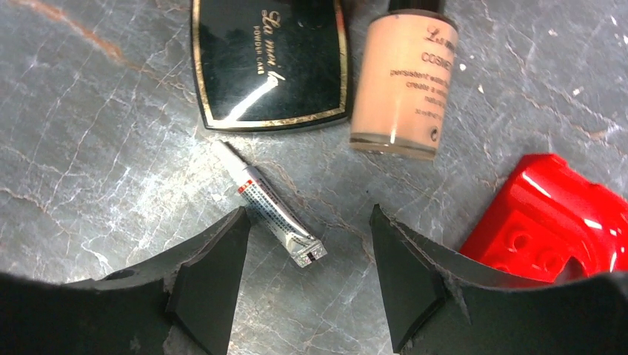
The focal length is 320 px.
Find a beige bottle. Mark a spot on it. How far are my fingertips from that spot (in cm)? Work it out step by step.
Where the fingertips would meet: at (308, 214), depth ≈ 15.0 cm
Beige bottle: at (401, 85), depth ≈ 11.6 cm
Ahead = object depth − fingertip depth = 11.6 − 15.0 = -3.4 cm
Right of the fingertips ≈ 3.4 cm
Down from the fingertips ≈ -5.1 cm
Distance = √(ahead² + right² + down²) = √((-3.4)² + 3.4² + (-5.1)²) = 7.0 cm
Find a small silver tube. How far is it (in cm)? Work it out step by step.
Location: (271, 205)
Edge pixels: (217, 140), (314, 260)
Size in the image = √((314 − 217)² + (260 − 140)²) = 154 px
Real size ≈ 7.2 cm
Depth = focal length × real size ÷ size in the image = 320 × 7.2 ÷ 154 = 15.0 cm
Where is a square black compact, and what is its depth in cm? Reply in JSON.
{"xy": [271, 63], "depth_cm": 13.2}
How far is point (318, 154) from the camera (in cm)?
15.3
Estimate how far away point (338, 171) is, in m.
0.15
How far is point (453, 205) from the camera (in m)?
0.15
